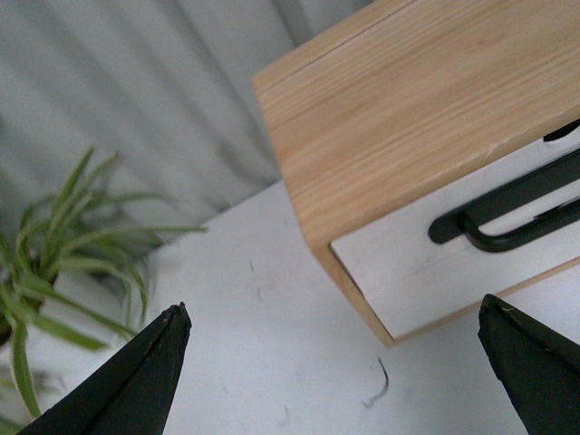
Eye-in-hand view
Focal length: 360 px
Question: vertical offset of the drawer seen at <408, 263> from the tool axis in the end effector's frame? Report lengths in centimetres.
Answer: down: 8.7 centimetres

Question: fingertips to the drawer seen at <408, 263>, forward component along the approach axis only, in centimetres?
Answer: 13.5 centimetres

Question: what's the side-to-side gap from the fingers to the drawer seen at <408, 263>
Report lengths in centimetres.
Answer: right: 7.7 centimetres

